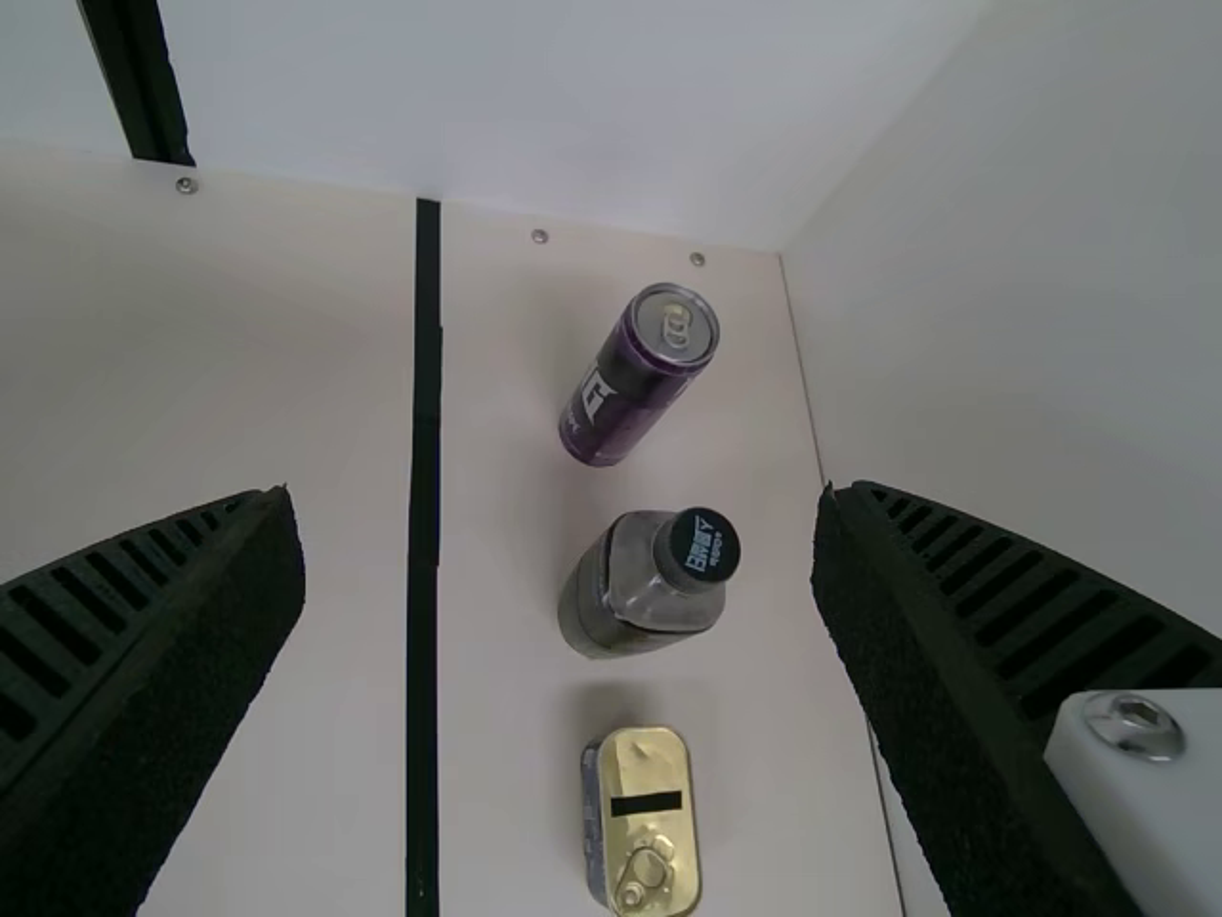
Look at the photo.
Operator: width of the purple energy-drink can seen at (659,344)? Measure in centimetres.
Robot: Roughly 5.2cm.
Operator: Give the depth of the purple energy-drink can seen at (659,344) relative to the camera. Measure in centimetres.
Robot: 41.7cm from the camera.
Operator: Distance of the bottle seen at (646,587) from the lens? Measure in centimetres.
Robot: Its depth is about 37.8cm.
